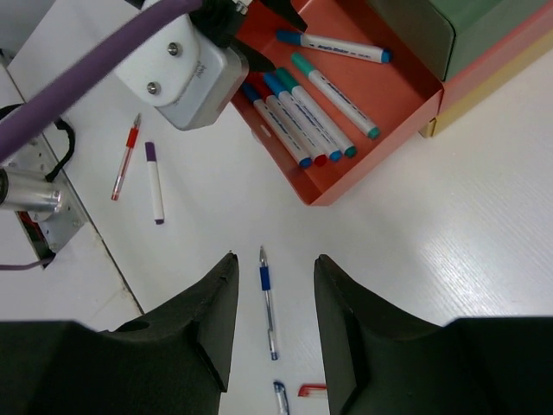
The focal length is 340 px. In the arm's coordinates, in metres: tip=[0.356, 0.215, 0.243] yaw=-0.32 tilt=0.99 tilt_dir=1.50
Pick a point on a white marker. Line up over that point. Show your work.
White marker: at (364, 123)
Where the gripper would land: (358, 249)
Error right in the image ≈ 0.020 m
Error up in the image ≈ 0.117 m
Image right, in the arm's axes = (cos(yaw), sin(yaw)) = (cos(-0.32), sin(-0.32)) = (0.949, -0.315)
Image up, in the arm's axes = (-sin(yaw), cos(yaw)) = (0.315, 0.949)
Move = error right × image right + error up × image up = 0.020 × (0.949, -0.315) + 0.117 × (0.315, 0.949) = (0.056, 0.105) m
Target = tip + move = (0.356, 0.215) + (0.056, 0.105) = (0.412, 0.320) m
Length of the move = √(0.056² + 0.105²) = 0.119 m
Already lined up (within 0.02 m)? 0.119 ≥ 0.02, so no
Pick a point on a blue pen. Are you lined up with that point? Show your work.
Blue pen: at (263, 270)
Where the gripper would land: (358, 249)
Error right in the image ≈ -0.116 m
Error up in the image ≈ -0.025 m
Image right, in the arm's axes = (cos(yaw), sin(yaw)) = (cos(-0.32), sin(-0.32)) = (0.949, -0.315)
Image up, in the arm's axes = (-sin(yaw), cos(yaw)) = (0.315, 0.949)
Move = error right × image right + error up × image up = -0.116 × (0.949, -0.315) + (-0.025) × (0.315, 0.949) = (-0.118, 0.013) m
Target = tip + move = (0.356, 0.215) + (-0.118, 0.013) = (0.238, 0.228) m
Length of the move = √((-0.118)² + 0.013²) = 0.119 m
Lined up (within 0.02 m)? 0.119 ≥ 0.02, so no
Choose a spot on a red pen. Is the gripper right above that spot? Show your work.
Red pen: at (133, 133)
Where the gripper would land: (358, 249)
Error right in the image ≈ -0.327 m
Error up in the image ≈ 0.174 m
Image right, in the arm's axes = (cos(yaw), sin(yaw)) = (cos(-0.32), sin(-0.32)) = (0.949, -0.315)
Image up, in the arm's axes = (-sin(yaw), cos(yaw)) = (0.315, 0.949)
Move = error right × image right + error up × image up = -0.327 × (0.949, -0.315) + 0.174 × (0.315, 0.949) = (-0.256, 0.268) m
Target = tip + move = (0.356, 0.215) + (-0.256, 0.268) = (0.100, 0.483) m
Length of the move = √((-0.256)² + 0.268²) = 0.371 m
Lined up (within 0.02 m)? 0.371 ≥ 0.02, so no
